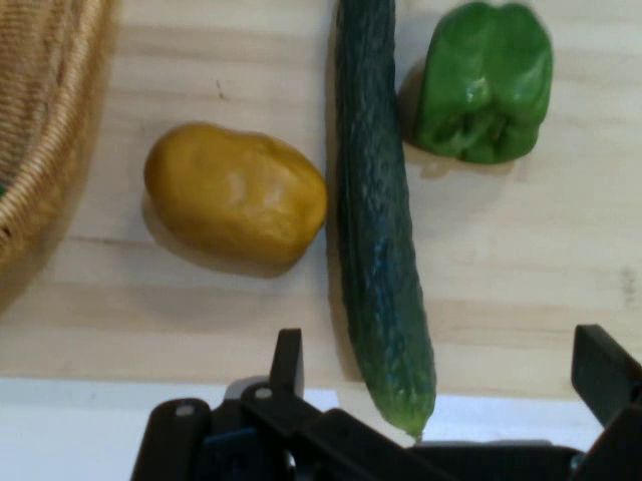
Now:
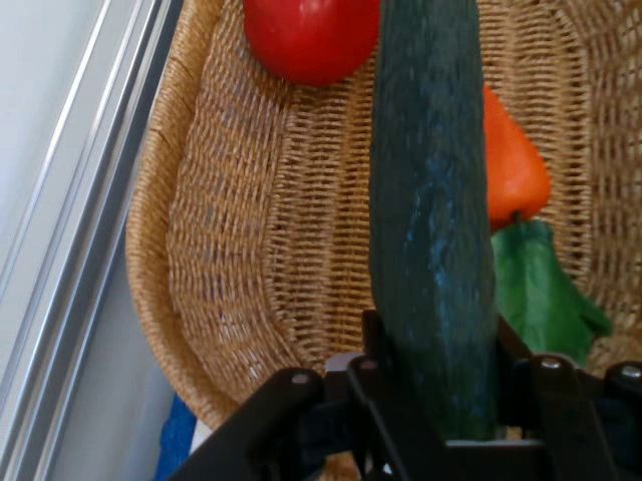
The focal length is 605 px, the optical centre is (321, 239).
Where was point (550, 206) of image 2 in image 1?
[4, 120]
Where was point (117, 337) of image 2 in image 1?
out of view
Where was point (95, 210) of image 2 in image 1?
out of view
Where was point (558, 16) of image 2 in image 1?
out of view
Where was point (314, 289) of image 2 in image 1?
out of view
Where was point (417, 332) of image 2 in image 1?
moved
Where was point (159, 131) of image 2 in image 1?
out of view
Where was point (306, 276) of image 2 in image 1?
out of view
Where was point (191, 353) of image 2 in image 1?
out of view
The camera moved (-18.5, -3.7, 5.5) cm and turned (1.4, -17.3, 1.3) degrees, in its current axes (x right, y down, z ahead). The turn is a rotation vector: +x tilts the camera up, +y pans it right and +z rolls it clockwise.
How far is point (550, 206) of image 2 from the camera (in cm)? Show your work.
Match in image 1: (4, 120)
Lens distortion: small
Corrected for the turn = (4, 120) rotated by (-1.4, 17.3, -1.3) degrees = (209, 151)
Shift in x = 209 - 550 = -341 px
Pixels from centre = 209 - 321 = -112 px
Depth = (focal length * move right - pixels from centre * move ahead) / shift = (605 * (-18.5) - (-112) * 5.5) / (-341) = (-11192.5 - (-616)) / (-341) = -10576.5 / (-341) = 31.0 cm
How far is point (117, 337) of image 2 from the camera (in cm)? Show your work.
Match in image 1: out of view, so can't triangulate
Estimated depth ~ 36.0 cm
